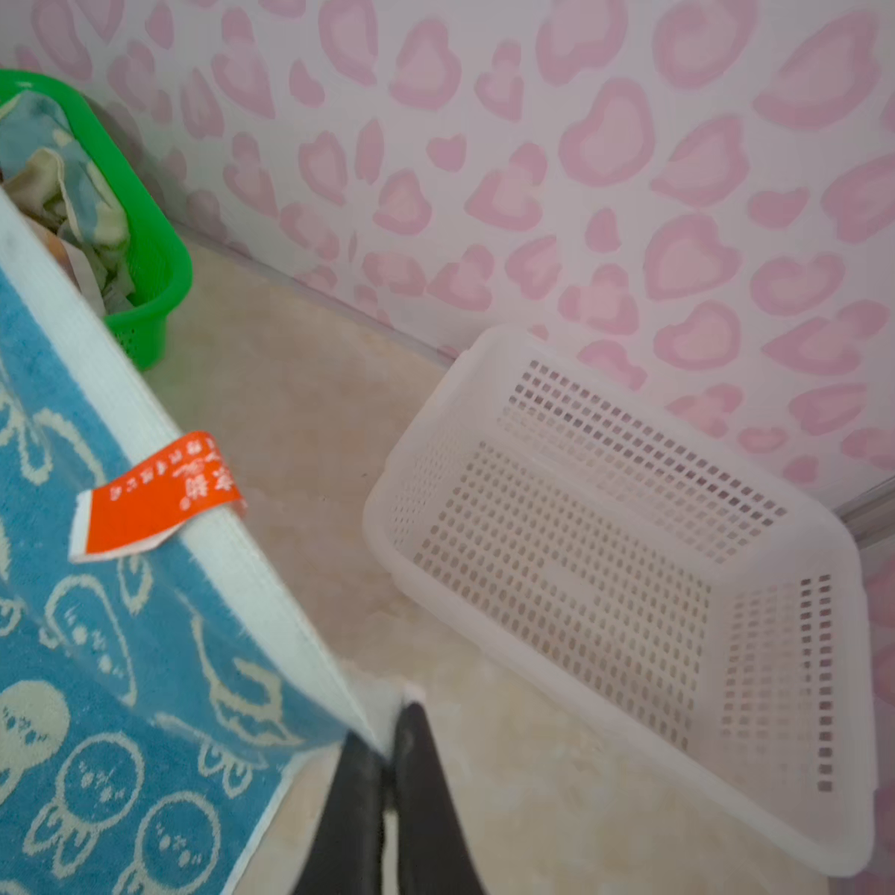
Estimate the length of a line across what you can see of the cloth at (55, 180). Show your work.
True size ≈ 22.3 cm
Edges: (3, 105), (131, 291)
Apparent size = sqrt((131 - 3)^2 + (291 - 105)^2) = 226 px
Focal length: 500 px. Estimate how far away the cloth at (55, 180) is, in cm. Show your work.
Distance from the camera = focal length * true size / apparent size = 500 * 22.3 / 226 = 49.3 cm
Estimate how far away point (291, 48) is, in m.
0.45
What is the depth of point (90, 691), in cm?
33.5
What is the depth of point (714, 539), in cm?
46.5
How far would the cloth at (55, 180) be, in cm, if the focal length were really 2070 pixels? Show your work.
Distance from the camera = focal length * true size / apparent size = 2070 * 22.3 / 226 = 204.3 cm
